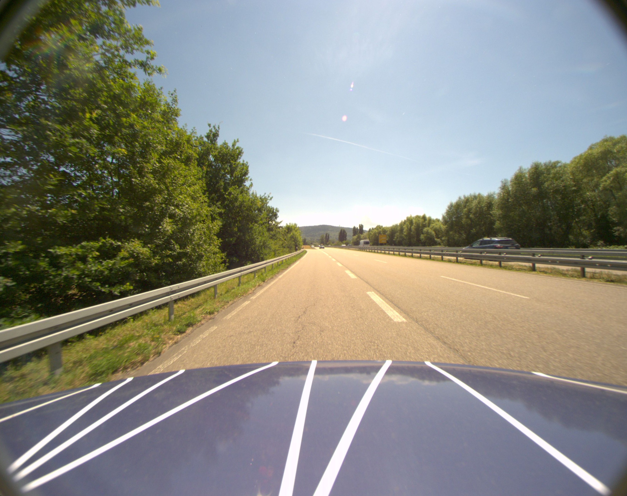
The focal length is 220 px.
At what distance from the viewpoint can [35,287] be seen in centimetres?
403

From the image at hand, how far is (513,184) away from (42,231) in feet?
142

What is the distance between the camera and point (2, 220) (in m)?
3.20

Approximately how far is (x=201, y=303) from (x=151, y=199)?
339 centimetres

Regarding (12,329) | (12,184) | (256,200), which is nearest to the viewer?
(12,329)

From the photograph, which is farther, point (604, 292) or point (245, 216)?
point (245, 216)

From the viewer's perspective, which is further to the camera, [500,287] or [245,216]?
[245,216]

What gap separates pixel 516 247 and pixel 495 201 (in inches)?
931

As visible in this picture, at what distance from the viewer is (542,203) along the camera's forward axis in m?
27.8

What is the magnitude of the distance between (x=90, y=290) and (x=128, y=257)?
1009 mm

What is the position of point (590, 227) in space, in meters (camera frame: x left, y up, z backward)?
(-41.96, 3.53, -33.53)

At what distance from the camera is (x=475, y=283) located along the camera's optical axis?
847 cm

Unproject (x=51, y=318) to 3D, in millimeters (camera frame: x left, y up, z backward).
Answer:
(5684, -1459, -4751)

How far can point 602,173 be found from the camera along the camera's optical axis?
23.4 meters

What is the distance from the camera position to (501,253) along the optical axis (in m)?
12.7

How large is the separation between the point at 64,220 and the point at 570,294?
12.9 meters

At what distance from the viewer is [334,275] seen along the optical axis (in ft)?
39.7

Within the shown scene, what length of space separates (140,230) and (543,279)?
15144mm

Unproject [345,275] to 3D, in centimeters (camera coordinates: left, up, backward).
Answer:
(-164, -134, -1181)

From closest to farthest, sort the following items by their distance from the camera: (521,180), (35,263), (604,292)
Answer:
(35,263), (604,292), (521,180)

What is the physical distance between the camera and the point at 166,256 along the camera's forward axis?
21.1 ft

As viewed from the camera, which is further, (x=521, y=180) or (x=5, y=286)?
(x=521, y=180)

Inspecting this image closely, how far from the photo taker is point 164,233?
6446 mm
